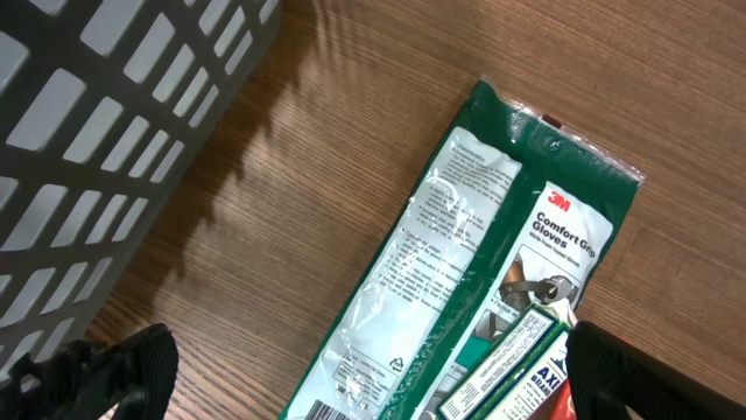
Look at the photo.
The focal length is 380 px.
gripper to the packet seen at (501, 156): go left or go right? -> right
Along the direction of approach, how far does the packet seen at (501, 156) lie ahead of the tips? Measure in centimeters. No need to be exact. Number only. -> 17
